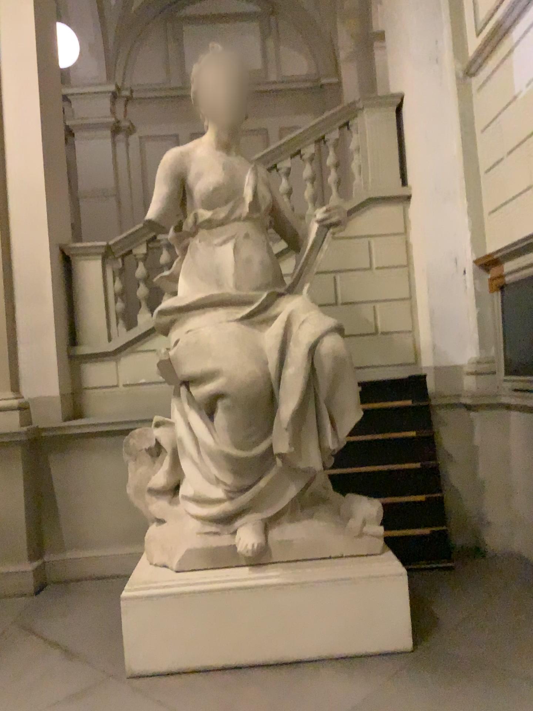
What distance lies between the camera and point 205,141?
383 centimetres

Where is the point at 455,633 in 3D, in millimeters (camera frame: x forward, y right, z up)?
(3451, 1107, -1664)

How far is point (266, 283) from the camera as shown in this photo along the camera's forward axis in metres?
3.70

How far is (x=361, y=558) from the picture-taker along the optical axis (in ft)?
11.2

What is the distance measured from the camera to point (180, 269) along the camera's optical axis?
12.1 ft

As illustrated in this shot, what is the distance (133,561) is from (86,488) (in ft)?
2.33

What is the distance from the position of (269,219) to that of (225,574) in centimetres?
230

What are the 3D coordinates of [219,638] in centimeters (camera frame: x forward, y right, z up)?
(326, -25, -160)

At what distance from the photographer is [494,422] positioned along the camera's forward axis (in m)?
4.77

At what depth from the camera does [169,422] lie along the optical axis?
3.72 metres

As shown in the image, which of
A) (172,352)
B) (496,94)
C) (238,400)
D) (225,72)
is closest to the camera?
(238,400)

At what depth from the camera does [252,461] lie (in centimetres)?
326

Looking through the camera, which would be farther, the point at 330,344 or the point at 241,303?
the point at 241,303

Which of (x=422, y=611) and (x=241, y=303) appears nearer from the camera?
(x=241, y=303)

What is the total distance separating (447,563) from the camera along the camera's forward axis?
4551 mm

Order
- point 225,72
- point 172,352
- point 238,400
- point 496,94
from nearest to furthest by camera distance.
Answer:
point 238,400 < point 172,352 < point 225,72 < point 496,94

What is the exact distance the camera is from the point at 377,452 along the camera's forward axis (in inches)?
188

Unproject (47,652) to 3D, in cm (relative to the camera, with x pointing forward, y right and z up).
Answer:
(358, -132, -184)

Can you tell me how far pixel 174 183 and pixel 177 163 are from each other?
134mm

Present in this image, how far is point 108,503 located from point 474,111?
14.3 ft

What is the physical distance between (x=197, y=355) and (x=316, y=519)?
3.99 ft

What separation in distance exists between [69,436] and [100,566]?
1087mm

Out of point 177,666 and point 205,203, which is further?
point 205,203
